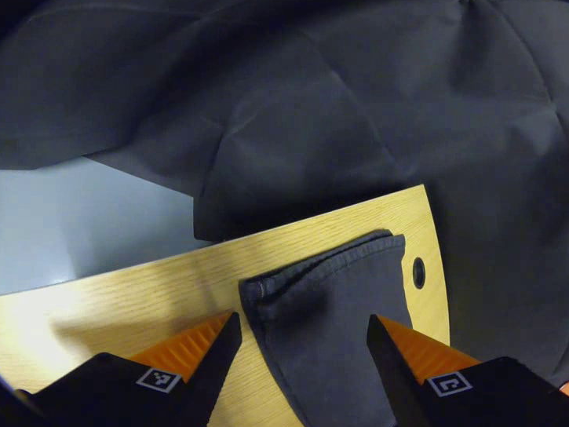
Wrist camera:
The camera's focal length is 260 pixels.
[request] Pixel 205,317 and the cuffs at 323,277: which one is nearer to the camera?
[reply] Pixel 205,317.
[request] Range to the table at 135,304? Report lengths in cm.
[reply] 13.5 cm.
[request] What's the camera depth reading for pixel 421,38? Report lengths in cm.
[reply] 30.5 cm.
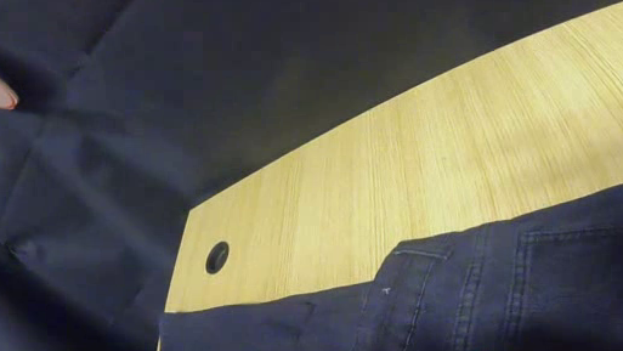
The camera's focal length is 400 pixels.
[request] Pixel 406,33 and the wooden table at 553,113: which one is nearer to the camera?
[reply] The wooden table at 553,113.
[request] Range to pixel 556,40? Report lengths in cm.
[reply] 34.0 cm.
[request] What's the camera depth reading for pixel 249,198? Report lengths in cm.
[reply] 56.0 cm.
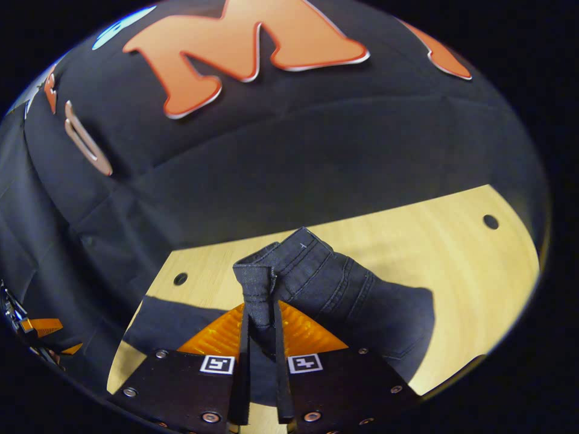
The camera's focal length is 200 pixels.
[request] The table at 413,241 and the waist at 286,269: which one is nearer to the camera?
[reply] The waist.
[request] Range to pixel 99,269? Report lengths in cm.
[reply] 47.3 cm.
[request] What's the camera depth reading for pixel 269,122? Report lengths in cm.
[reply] 28.5 cm.
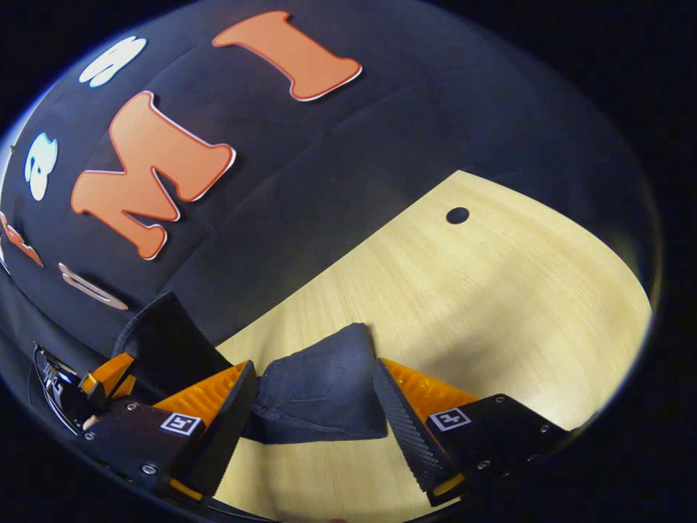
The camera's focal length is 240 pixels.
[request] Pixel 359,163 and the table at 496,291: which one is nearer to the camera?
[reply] The table at 496,291.
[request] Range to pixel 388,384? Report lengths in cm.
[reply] 11.3 cm.
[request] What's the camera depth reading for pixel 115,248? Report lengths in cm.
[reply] 33.9 cm.
